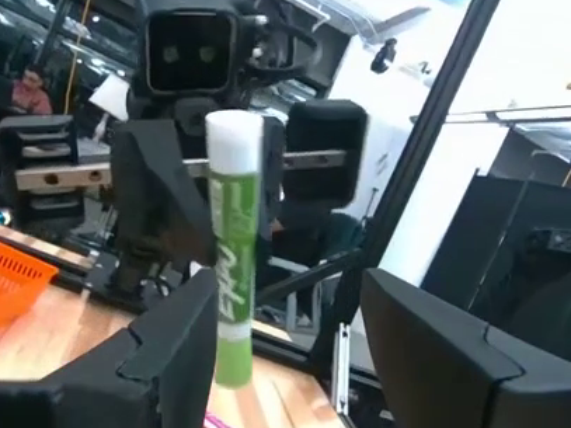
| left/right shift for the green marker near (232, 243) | left by 2cm |
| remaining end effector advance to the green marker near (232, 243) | 5cm |
